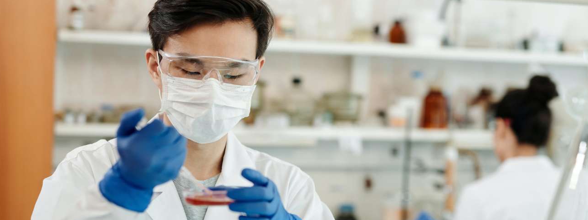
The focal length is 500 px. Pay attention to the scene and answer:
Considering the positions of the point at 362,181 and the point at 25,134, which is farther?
the point at 362,181

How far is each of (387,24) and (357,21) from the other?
183 millimetres

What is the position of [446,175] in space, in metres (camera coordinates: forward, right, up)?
(2.72, 0.83, -0.36)

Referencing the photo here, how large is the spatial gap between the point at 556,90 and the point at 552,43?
3.26 ft

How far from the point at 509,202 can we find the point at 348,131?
3.07 feet

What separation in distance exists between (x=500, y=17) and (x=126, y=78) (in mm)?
2036

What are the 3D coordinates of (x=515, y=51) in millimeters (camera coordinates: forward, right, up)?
(2733, 1213, 323)

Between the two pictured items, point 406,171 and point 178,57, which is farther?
point 406,171

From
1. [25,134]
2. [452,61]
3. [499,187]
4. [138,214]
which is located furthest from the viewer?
[452,61]

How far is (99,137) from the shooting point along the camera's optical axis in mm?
2290

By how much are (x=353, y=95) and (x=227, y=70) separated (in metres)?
1.82

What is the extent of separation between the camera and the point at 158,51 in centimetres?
85

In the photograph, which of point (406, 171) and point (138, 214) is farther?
point (406, 171)

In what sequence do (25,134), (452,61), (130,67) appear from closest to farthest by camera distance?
(25,134) → (130,67) → (452,61)

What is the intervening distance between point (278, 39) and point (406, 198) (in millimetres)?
1103

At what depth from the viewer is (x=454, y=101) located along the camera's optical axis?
9.45 feet

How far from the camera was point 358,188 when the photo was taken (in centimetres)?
282

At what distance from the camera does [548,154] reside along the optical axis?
2.14m

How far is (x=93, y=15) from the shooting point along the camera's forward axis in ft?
7.56

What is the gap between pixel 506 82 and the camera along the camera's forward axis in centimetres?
295

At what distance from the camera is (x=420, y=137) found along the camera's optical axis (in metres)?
2.67

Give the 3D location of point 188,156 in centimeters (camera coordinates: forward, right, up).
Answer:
(98, -20, -9)

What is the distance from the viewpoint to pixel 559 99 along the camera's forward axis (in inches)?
73.8
